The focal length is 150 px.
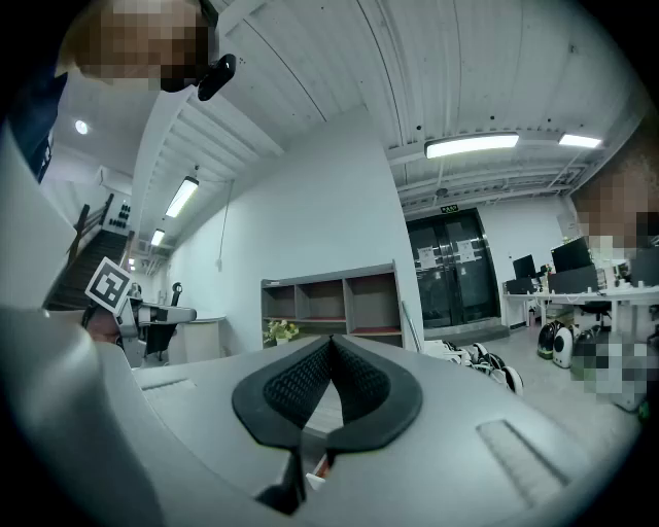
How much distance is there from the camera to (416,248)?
3200 millimetres

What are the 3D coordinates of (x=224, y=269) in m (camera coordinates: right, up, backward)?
(-1.143, -0.106, -1.469)

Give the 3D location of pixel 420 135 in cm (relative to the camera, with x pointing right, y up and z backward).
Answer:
(107.4, 149.9, -142.1)

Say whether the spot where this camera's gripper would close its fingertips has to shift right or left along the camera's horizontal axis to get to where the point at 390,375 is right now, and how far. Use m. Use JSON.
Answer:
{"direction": "right", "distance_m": 0.034}

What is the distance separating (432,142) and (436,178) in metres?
1.057

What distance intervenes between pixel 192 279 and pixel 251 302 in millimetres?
1648

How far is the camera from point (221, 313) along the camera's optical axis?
1.373m

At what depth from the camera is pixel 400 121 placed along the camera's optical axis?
1292 millimetres

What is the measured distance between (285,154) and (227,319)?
1.787 meters

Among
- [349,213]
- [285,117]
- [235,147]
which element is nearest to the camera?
[349,213]

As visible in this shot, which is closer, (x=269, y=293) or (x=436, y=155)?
(x=269, y=293)

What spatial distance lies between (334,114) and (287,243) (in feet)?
4.576

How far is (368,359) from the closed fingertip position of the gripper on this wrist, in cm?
4.2

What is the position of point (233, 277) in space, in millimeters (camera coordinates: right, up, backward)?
(-966, -178, -1368)

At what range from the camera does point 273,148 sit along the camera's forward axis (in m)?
1.363

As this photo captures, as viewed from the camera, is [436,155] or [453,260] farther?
[453,260]

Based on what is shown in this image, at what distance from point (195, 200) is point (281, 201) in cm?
224.7

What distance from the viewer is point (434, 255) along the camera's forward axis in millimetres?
3003

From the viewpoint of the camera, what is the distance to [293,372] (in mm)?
70

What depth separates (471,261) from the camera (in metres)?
2.595

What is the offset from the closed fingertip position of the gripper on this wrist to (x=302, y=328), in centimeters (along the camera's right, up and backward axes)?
(-18.4, -39.8, -83.7)

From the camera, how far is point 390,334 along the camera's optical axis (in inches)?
24.13

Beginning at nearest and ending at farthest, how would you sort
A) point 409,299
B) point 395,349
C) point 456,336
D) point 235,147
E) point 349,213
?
point 395,349 → point 409,299 → point 349,213 → point 235,147 → point 456,336

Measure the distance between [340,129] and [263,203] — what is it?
997 millimetres

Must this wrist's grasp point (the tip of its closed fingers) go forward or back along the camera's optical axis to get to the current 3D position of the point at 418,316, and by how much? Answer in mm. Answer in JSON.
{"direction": "forward", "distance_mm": 569}

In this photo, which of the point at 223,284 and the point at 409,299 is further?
the point at 223,284

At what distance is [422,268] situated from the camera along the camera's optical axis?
3076 mm
